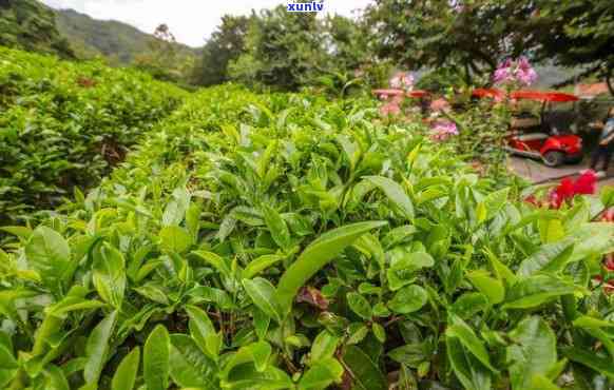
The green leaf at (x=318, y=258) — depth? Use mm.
292 mm
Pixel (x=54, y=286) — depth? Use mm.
307 mm
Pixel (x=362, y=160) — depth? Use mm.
350 mm
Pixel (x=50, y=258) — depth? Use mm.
309 mm
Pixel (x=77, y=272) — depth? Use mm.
314 mm
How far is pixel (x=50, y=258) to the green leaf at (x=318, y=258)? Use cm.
20.8 cm
